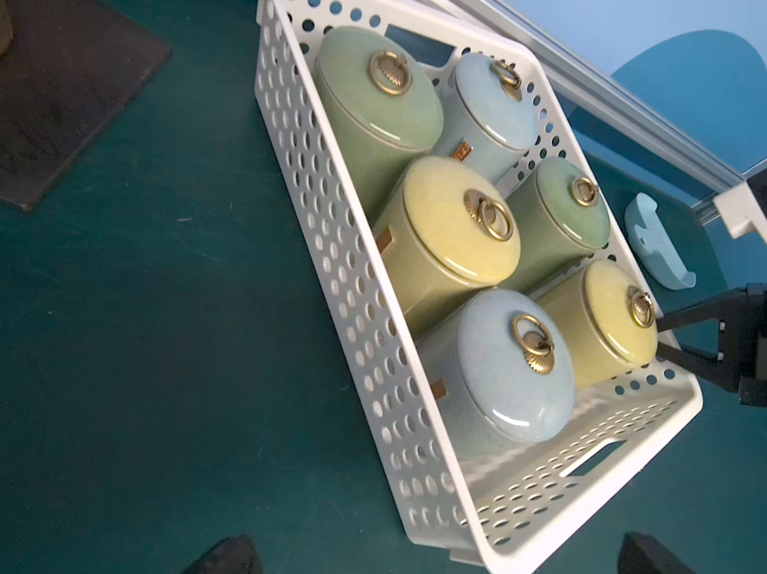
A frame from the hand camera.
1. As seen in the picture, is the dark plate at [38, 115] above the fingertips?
Yes.
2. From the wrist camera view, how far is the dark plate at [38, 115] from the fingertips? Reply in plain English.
Measured from the fingertips, the dark plate at [38, 115] is 268 mm away.
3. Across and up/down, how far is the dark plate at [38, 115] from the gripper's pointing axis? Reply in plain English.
Aligning the claw with the dark plate at [38, 115] in gripper coordinates takes 201 mm left and 89 mm up.
